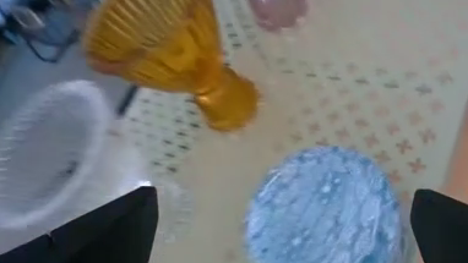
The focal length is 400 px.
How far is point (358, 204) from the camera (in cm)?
14.8
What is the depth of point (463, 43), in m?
0.202
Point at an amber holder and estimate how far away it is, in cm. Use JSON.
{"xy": [172, 34], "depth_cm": 17.8}
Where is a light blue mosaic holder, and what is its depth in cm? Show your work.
Pixel: (326, 226)
Edges: (246, 222), (402, 231)
Size in the image = √((402 - 246)² + (231 - 222)²) = 156 px
Actual size ≈ 6.1 cm
Distance from the camera = focal length · actual size / size in the image = 400 · 6.1 / 156 = 15.6 cm
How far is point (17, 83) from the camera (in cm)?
239.1
